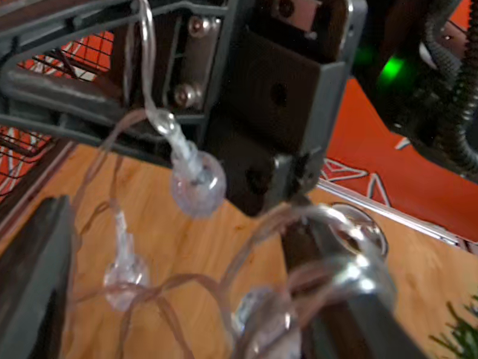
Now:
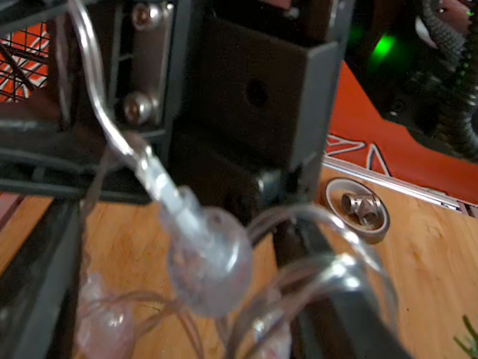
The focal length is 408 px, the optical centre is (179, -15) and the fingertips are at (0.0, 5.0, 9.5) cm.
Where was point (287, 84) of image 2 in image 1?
[302, 90]
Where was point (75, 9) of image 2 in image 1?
[144, 16]
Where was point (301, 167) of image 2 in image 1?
[308, 155]
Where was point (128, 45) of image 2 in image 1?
[181, 47]
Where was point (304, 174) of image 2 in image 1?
[310, 161]
